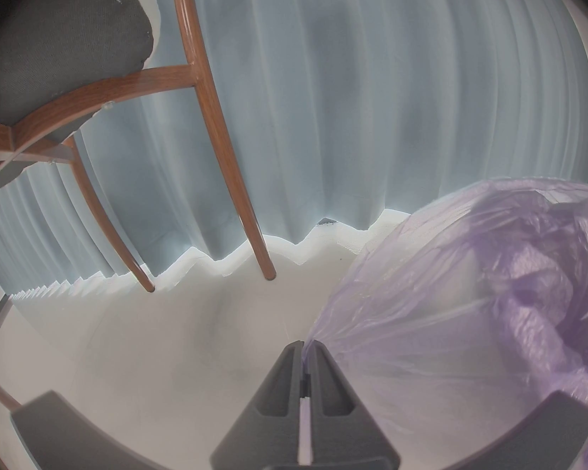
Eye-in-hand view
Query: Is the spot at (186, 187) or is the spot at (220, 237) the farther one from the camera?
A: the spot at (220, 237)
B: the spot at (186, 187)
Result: A
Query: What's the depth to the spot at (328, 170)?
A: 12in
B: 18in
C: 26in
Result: B
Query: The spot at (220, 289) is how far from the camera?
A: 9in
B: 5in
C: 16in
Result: C
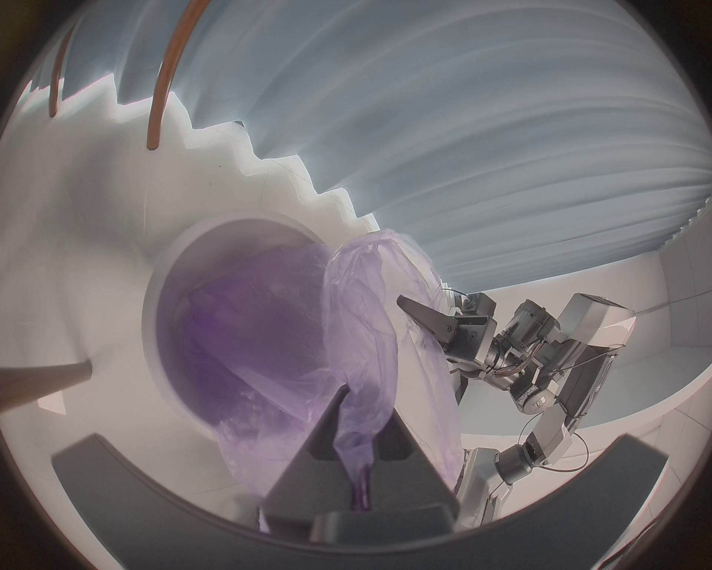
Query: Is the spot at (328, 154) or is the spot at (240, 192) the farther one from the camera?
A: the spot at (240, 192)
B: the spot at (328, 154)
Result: B
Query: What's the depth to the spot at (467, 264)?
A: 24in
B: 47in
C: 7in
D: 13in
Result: B
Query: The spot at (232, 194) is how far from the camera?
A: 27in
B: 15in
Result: B
